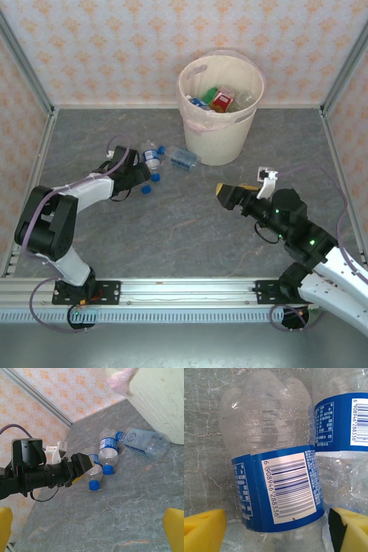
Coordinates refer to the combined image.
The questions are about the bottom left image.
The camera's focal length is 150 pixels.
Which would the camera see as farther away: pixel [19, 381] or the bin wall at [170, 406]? Pixel [19, 381], it's more distant.
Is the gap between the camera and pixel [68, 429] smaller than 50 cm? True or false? False.
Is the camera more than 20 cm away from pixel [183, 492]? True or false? True.
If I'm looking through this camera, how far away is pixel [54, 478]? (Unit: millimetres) Looks like 376 mm.
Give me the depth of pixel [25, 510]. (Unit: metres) 0.744 m.
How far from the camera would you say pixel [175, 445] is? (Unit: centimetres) Approximately 36.0 cm.
